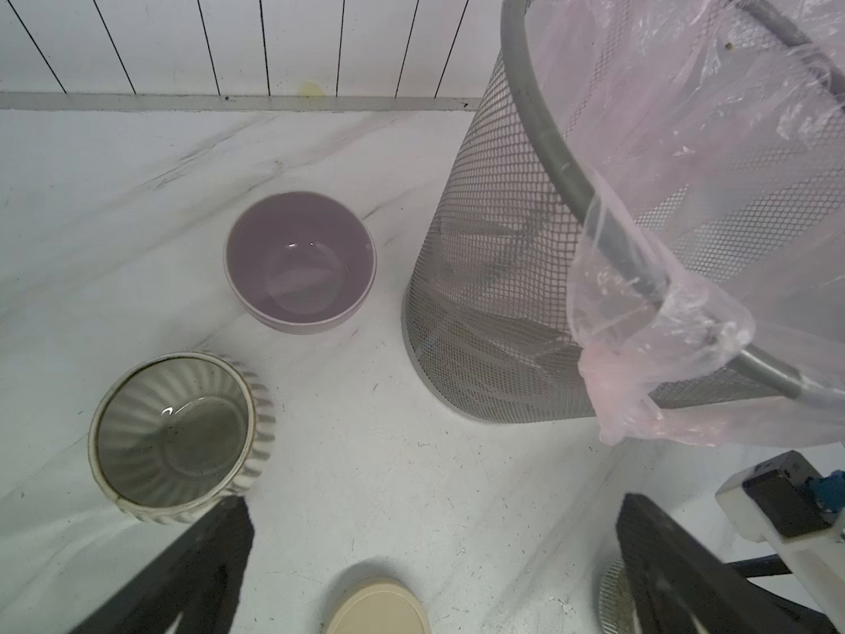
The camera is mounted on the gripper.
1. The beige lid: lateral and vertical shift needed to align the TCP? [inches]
1.2 to the left, 8.6 down
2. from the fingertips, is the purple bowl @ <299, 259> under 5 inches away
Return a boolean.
False
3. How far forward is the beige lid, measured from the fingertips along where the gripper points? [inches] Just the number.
3.4
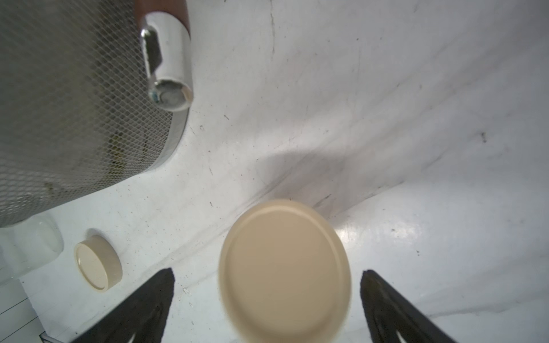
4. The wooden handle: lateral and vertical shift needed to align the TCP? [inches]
1.6 to the left, 4.3 up
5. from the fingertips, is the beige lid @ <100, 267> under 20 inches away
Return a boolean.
True
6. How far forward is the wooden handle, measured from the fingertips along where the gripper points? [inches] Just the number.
2.0
